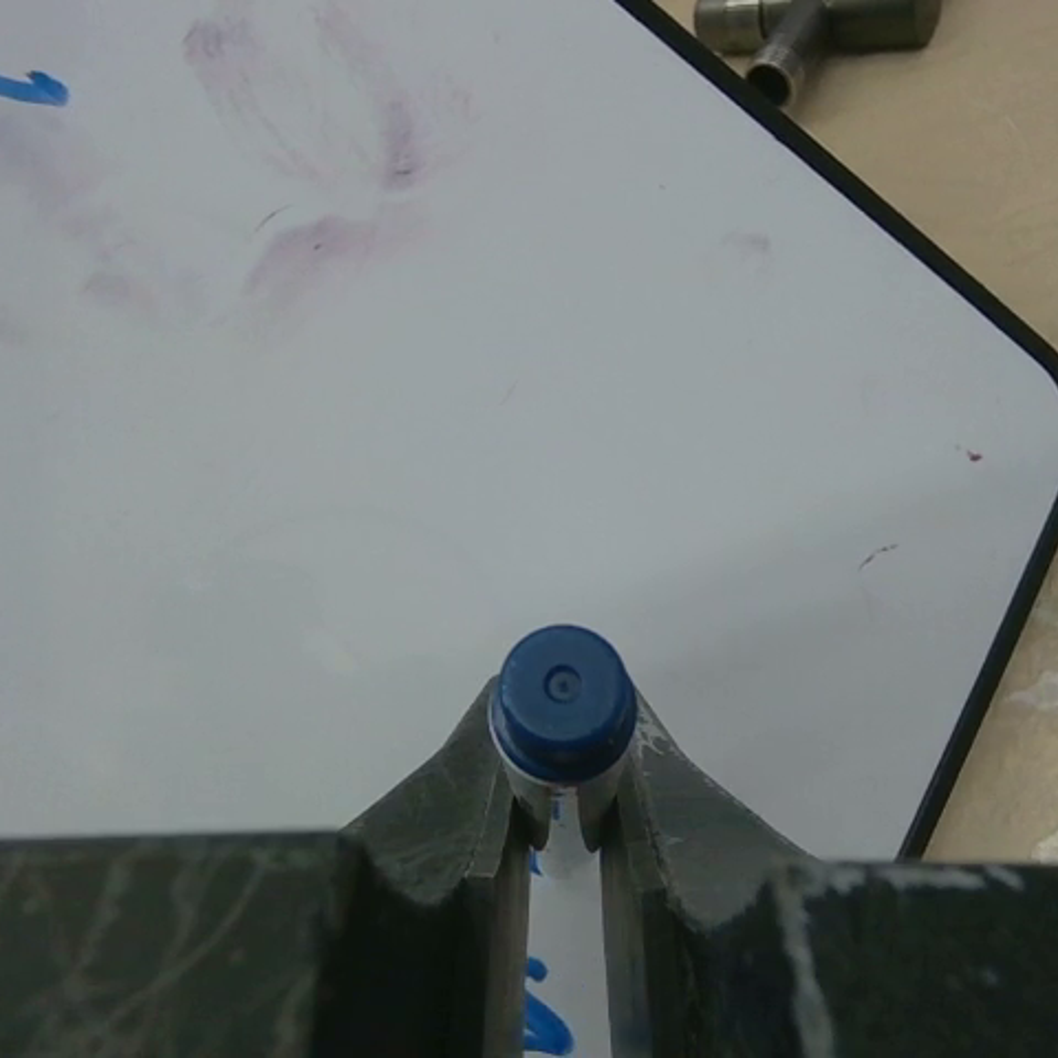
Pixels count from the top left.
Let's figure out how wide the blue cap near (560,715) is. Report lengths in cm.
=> roughly 1.4cm
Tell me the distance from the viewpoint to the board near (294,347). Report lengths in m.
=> roughly 0.175m
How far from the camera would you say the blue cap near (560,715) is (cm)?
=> roughly 9.6cm
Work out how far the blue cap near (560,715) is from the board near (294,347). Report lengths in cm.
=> roughly 10.8cm
